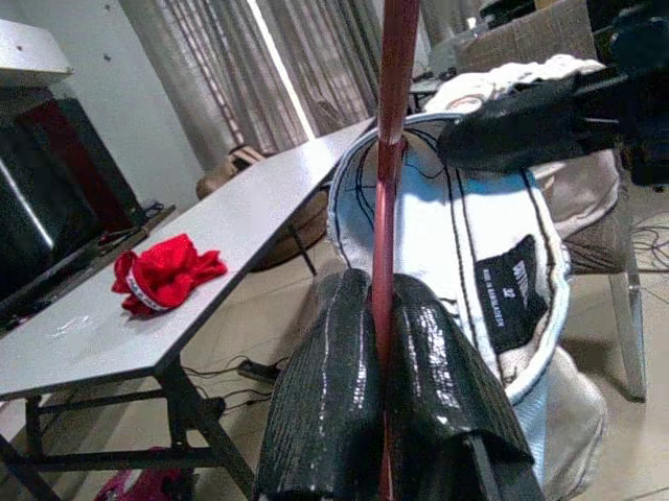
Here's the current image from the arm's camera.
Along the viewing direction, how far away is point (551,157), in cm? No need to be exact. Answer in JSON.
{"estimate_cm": 15}
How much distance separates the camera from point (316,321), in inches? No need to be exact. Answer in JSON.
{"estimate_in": 3}
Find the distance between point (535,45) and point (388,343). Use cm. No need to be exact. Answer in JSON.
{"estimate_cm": 119}
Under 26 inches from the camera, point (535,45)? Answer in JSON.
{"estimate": false}
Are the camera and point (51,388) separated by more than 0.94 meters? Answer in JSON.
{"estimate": false}
